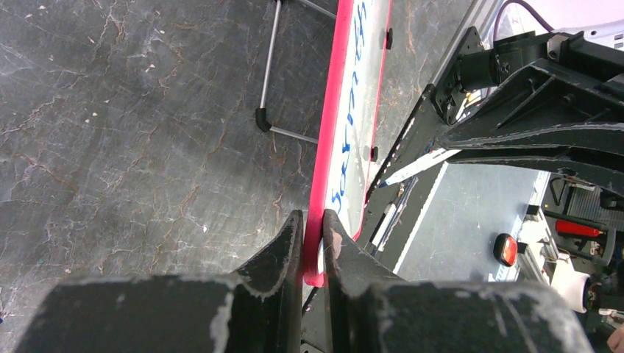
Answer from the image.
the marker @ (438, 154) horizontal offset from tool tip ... right by 3.7 in
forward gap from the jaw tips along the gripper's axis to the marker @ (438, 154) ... 3.3 in
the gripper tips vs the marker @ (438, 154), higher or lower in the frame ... lower
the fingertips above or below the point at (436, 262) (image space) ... above
